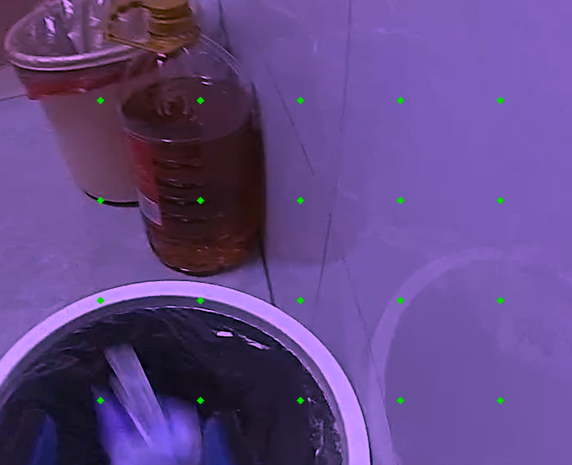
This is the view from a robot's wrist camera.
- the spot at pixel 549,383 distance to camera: 12.2 centimetres.
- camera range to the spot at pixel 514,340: 14.1 centimetres.
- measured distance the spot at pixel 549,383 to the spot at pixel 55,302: 64.5 centimetres.
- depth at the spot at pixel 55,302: 63.5 centimetres.
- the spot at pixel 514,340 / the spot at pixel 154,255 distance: 62.0 centimetres.
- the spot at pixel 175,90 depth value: 56.5 centimetres.
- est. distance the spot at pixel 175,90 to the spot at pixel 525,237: 50.0 centimetres.
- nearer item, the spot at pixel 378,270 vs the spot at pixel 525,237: The spot at pixel 525,237.
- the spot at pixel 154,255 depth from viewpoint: 70.5 centimetres.
